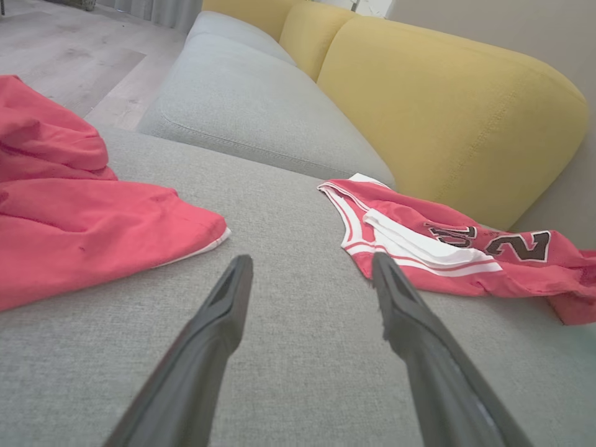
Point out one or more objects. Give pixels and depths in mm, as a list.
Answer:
- jersey (472, 272): 313 mm
- yellow back cushion (447, 118): 670 mm

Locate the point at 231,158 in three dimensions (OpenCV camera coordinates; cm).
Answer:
(-8.9, -8.8, 41.5)

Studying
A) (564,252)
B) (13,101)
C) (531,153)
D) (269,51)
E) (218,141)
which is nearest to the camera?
(13,101)

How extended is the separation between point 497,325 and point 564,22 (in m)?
0.95

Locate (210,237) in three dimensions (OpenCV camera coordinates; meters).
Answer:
(-0.066, 0.011, 0.232)

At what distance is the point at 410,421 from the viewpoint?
183 millimetres

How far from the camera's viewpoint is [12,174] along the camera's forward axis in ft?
0.60

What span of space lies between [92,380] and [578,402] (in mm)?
389

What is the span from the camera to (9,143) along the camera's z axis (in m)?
0.18

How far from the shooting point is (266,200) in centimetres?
33.0

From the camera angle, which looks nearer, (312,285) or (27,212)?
(27,212)

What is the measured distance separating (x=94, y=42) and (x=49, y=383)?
7.658 ft

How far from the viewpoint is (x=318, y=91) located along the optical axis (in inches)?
46.16

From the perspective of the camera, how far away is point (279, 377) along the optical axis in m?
0.18

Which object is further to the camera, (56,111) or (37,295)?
(56,111)

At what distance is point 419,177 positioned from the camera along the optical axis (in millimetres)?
720

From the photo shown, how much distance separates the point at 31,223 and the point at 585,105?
3.034ft

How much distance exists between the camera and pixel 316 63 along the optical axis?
5.156 feet
